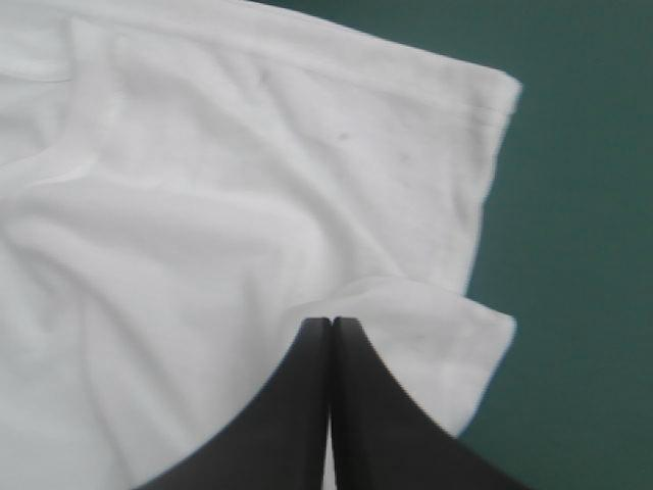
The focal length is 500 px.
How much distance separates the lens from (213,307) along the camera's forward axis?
0.733ft

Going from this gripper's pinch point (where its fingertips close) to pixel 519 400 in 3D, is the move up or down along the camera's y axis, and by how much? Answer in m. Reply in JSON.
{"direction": "down", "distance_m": 0.043}

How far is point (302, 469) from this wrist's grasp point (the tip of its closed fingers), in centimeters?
6.0

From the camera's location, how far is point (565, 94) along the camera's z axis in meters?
0.224

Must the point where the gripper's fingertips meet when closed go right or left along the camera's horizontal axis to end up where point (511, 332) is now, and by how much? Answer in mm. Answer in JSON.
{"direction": "right", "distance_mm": 77}

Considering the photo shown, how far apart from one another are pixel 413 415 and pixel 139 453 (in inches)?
7.13

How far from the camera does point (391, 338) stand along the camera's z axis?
199 mm

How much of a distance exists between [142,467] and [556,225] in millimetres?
205

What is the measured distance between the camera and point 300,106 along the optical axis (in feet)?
0.775

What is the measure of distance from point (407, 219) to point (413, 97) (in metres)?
0.057

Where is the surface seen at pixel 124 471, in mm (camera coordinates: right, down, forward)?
(-87, 108, 220)

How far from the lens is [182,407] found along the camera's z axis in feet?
0.717

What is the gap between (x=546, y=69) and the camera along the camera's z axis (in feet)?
0.743

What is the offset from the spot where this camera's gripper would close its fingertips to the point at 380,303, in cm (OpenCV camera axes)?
(2.0, 0.0, 7.6)

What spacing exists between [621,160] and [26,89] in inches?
11.00

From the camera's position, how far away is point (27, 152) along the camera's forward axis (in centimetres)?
24.8

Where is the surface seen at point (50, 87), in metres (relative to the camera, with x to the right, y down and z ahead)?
(-0.135, -0.066, 0.250)

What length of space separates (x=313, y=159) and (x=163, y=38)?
95 mm

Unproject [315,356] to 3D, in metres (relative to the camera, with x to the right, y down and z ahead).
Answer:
(-0.002, 0.026, 0.097)

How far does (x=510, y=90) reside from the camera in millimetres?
226

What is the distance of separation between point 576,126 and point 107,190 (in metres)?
0.213

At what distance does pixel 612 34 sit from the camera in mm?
225
